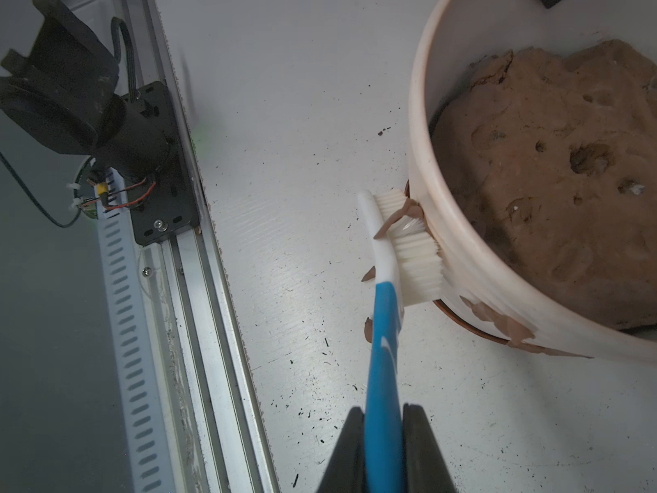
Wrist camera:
> How far apart are the pot near column 419, row 127 and the brush near column 382, row 341 in real space, point to point?
A) 0.03 m
B) 0.08 m
C) 0.05 m
D) 0.13 m
B)
> Between the brush near column 382, row 341 and the pot near column 419, row 127, which is further from where the shot was taken?
A) the brush
B) the pot
B)
> For this image, is the camera closer to the spot at column 42, row 42 or not, when compared with the spot at column 511, row 249?
A) Yes
B) No
B)
> From where the camera stands, is the spot at column 378, row 470 or the spot at column 199, row 221 closer?
A) the spot at column 199, row 221
B) the spot at column 378, row 470
B)
> Estimate the distance between the camera and the spot at column 597, row 298.
A) 1.22 m
B) 0.56 m
C) 0.12 m
D) 0.26 m
C)
> distance camera the spot at column 236, row 52
A) 0.69 m
B) 0.38 m
B)
> please estimate depth for the spot at column 646, row 104
A) 0.24 m
B) 0.45 m
C) 0.07 m
D) 0.13 m
D)
